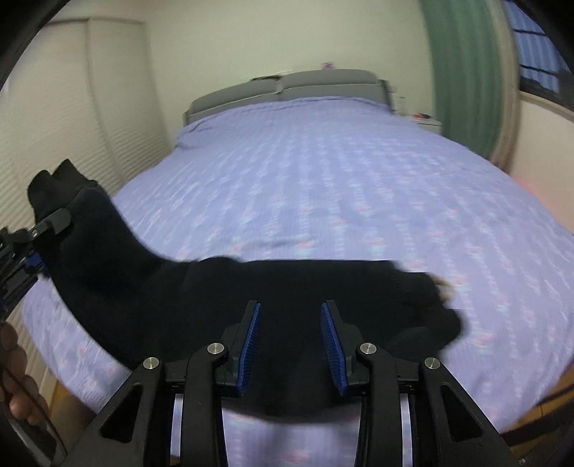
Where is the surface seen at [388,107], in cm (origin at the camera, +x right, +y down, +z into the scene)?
(82.6, -115.4, 142.8)

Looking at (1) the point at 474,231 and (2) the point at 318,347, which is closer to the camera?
(2) the point at 318,347

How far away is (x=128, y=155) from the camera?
1.456 metres

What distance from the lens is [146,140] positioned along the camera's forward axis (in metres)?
1.663

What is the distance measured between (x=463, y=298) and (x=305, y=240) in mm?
215

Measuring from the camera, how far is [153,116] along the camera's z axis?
67.28 inches

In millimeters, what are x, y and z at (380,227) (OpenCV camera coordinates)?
(127, -28, 290)

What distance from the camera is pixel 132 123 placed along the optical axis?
1418mm

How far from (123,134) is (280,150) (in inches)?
68.72

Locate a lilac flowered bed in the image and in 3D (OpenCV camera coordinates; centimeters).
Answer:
[340, 180], at (10.0, -13.0, 41.1)

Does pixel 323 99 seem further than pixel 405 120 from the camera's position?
Yes

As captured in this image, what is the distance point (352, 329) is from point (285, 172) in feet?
1.440

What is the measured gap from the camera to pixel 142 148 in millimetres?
1619

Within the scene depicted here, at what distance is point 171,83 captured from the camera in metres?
1.612

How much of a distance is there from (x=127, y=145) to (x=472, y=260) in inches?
88.73

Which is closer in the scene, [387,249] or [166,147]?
[387,249]

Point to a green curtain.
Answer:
[466,72]

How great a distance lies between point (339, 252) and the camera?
0.267m

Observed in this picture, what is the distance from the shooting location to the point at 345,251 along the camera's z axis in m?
0.267
